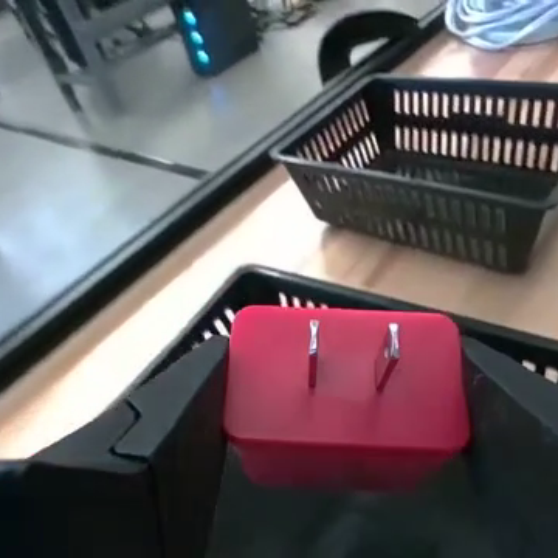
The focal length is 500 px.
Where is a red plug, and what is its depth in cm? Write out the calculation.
Position in the image: (347, 419)
Endpoints: (227, 395), (465, 402)
Span in pixels = √((465 - 227)² + (402 - 395)²) = 238 px
Actual span ≈ 4.3 cm
Depth = focal length × actual span / span in pixels = 500 × 4.3 / 238 = 9.0 cm
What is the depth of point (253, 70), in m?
3.29
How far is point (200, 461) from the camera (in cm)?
8.1
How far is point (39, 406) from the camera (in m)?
0.26
